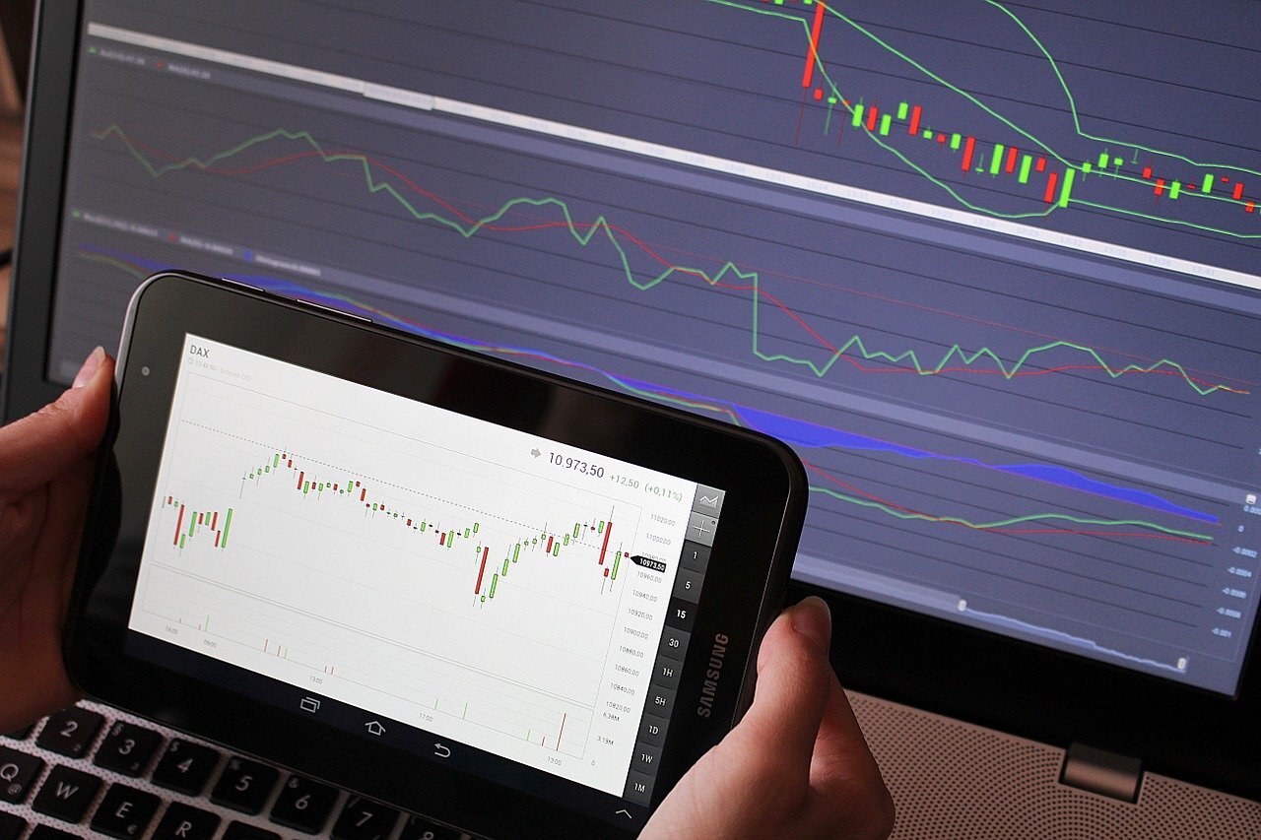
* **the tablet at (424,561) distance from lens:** 373mm.
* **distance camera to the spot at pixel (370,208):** 414mm.
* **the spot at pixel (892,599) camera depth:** 411mm.
